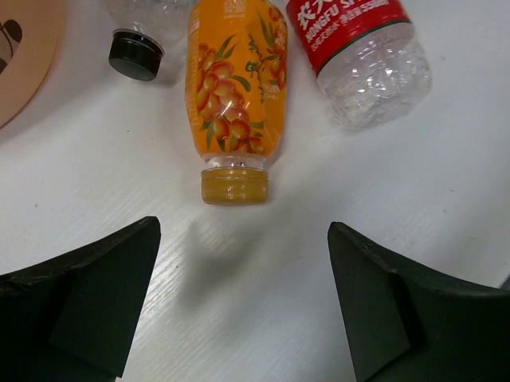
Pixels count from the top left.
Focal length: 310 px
In this wrist-cam shot, is the black cap right of the fingers?
(A) No
(B) Yes
(A) No

is it lined up with the orange bottle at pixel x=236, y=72 within 3 centimetres or not
(A) Yes
(B) No
(B) No

How much distance separates the camera from the orange bottle?
(A) 11.3 centimetres
(B) 16.4 centimetres
(B) 16.4 centimetres

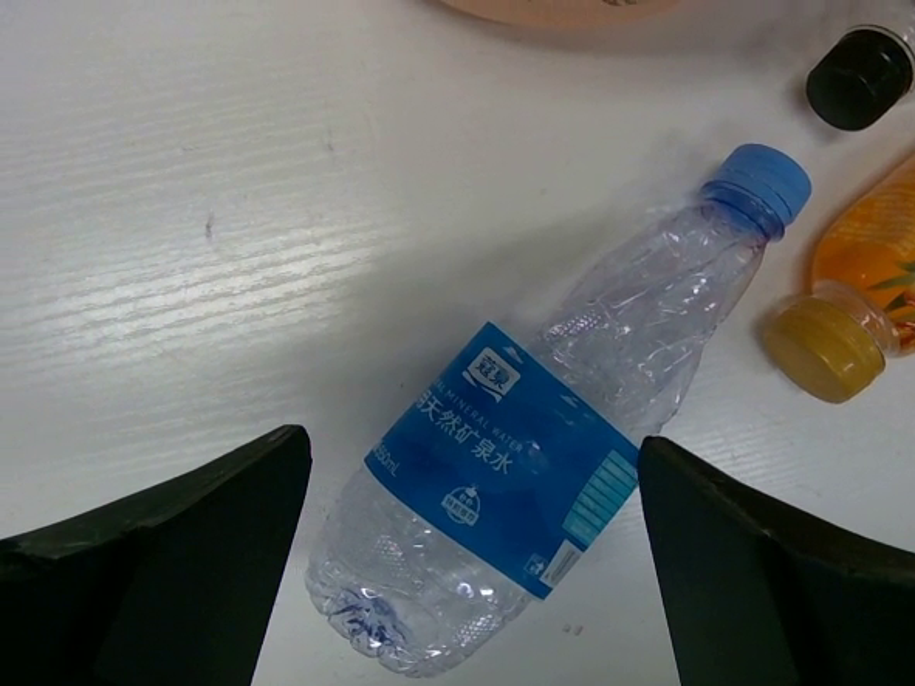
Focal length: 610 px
In this wrist-cam shot, is the white-blue cap at pixel x=762, y=171 right of the fingers?
(A) No
(B) Yes
(B) Yes

How much distance separates the camera from the white-blue cap at pixel x=762, y=171?
(A) 20.5 centimetres
(B) 54.0 centimetres
(C) 33.3 centimetres
(D) 87.4 centimetres
(A) 20.5 centimetres

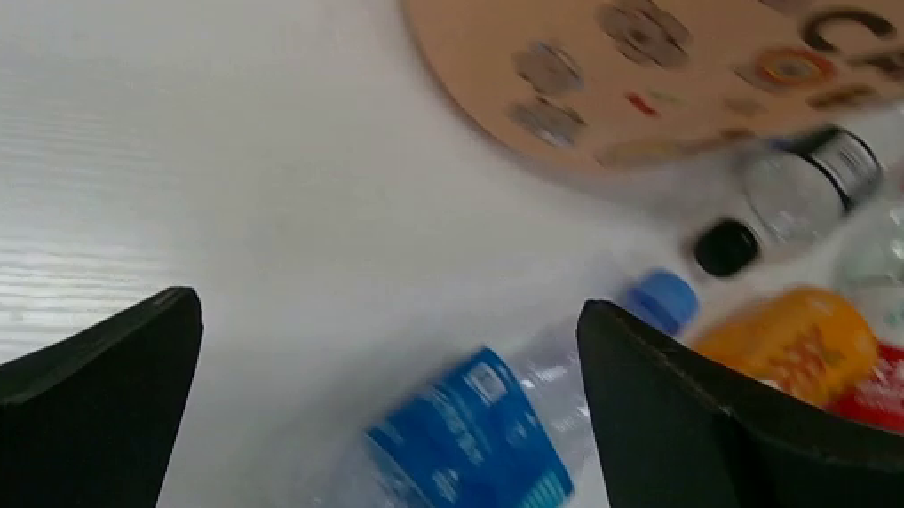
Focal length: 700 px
In this wrist-cam shot, is the white-blue cap at pixel x=665, y=302 right of the fingers?
(A) Yes
(B) No
(A) Yes

How much distance separates the camera from the white-blue cap at pixel x=665, y=302?
(A) 34.1 centimetres
(B) 58.6 centimetres
(A) 34.1 centimetres

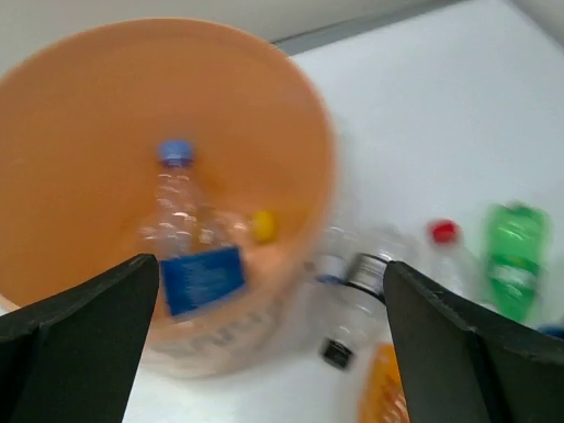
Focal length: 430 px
In this wrist-cam shot, is the white-blue cap at pixel x=175, y=153 right of the fingers?
(A) No
(B) Yes
(A) No

How much distance separates the camera from the black cap at pixel x=334, y=351?
(A) 59.4 centimetres
(B) 27.9 centimetres
(C) 40.7 centimetres
(D) 86.6 centimetres
(C) 40.7 centimetres

